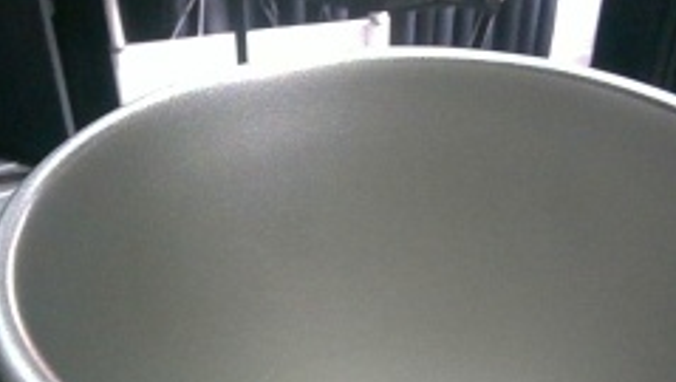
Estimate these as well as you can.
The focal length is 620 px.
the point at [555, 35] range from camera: 2.4 m.
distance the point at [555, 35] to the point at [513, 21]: 0.2 m.
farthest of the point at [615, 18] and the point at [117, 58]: The point at [117, 58].
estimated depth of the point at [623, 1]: 1.3 m.
